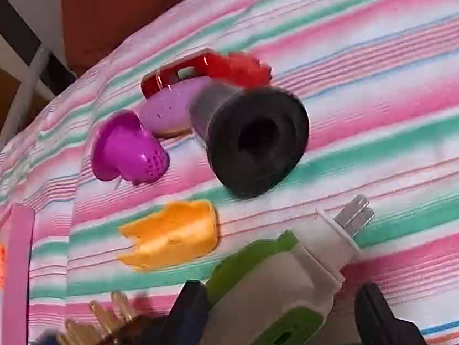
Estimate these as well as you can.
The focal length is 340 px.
Turning the picture a quarter turn counterclockwise, is the purple strainer cap @ x=128, y=156 then below or above the red clip? -> below
To shift a zoomed-in viewing window from the black-rimmed grey cylinder @ x=253, y=139 over to the orange shell, would the window move left or right? -> left
Someone behind the camera is looking at the black-rimmed grey cylinder @ x=253, y=139. Which way should they turn their head to see the orange shell, right or left? -> left
Going straight to the red clip from the purple strainer cap @ x=128, y=156, does the wrist move toward the image's right or left side? -> right
